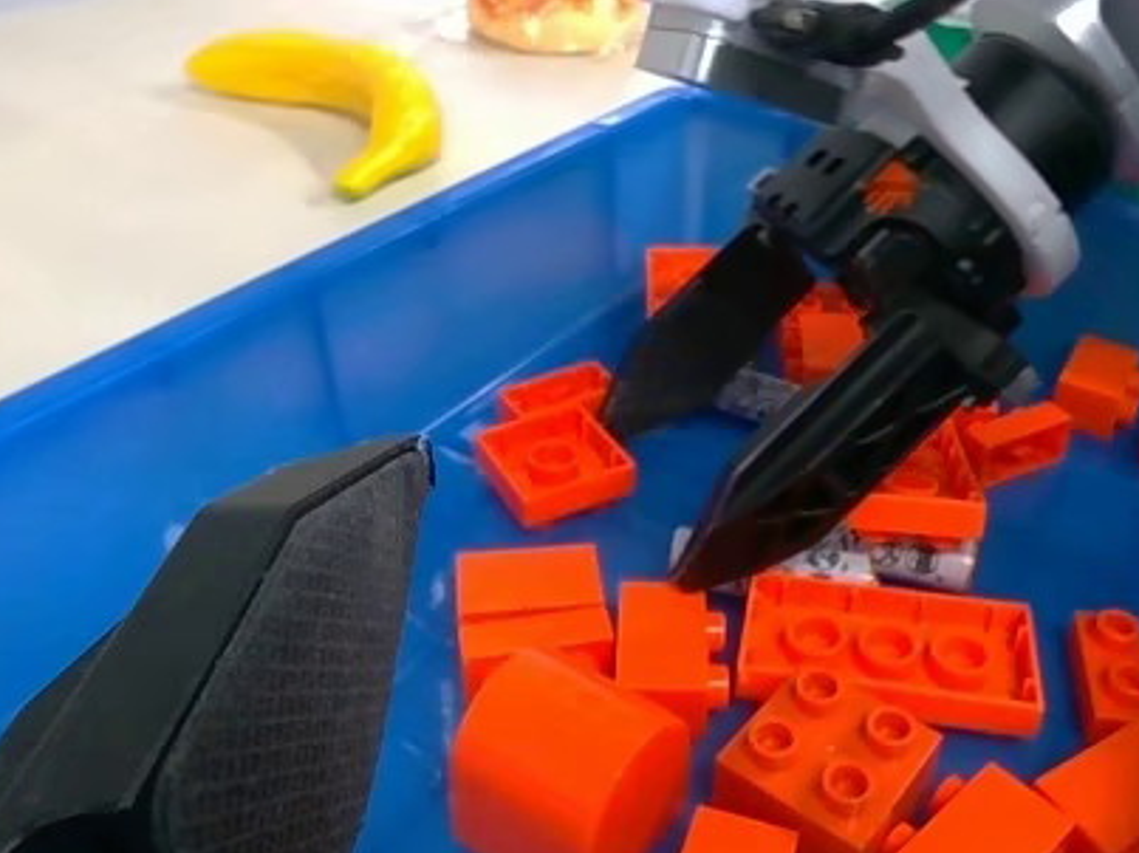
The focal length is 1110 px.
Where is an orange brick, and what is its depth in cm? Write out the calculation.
Pixel: (829, 764)
Opposite edges: (743, 730), (897, 821)
Apparent size = √((897 - 743)² + (821 - 730)²) = 179 px
True size ≈ 3.0 cm
Depth = focal length · true size / apparent size = 1110 · 3.0 / 179 = 18.6 cm
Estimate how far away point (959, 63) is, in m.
0.243
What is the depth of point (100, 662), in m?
0.063
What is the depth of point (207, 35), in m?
0.598
